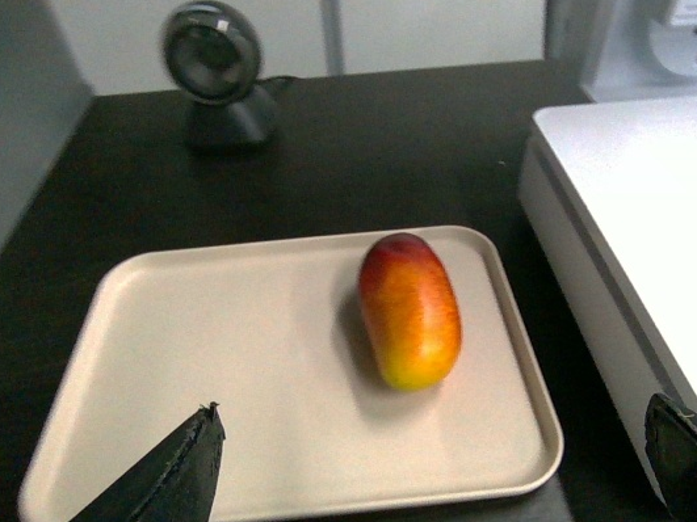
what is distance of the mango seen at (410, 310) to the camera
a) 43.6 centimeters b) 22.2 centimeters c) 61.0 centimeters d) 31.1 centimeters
d) 31.1 centimeters
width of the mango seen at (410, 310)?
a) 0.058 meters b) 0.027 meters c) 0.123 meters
a) 0.058 meters
